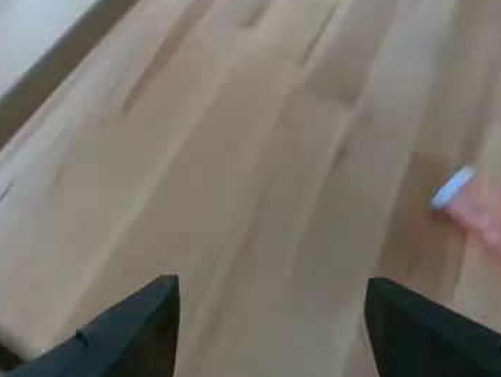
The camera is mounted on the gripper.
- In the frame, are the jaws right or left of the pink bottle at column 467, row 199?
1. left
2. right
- 1
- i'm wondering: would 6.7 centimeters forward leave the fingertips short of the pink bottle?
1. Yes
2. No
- 1
